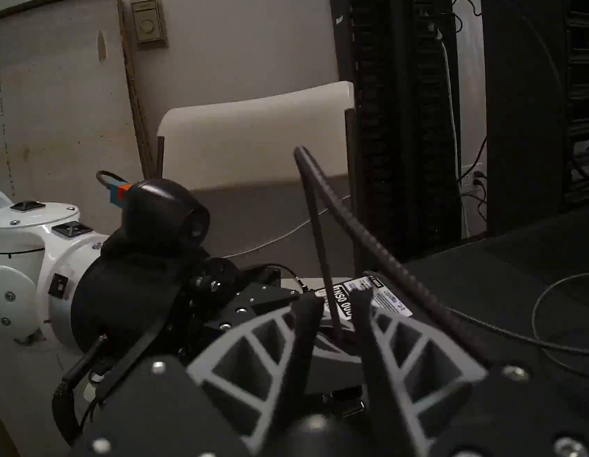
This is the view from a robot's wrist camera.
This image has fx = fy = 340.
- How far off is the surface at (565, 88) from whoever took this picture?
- Close to 0.323 m.
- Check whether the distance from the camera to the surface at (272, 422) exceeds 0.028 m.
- yes
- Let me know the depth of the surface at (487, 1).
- 0.396 m.
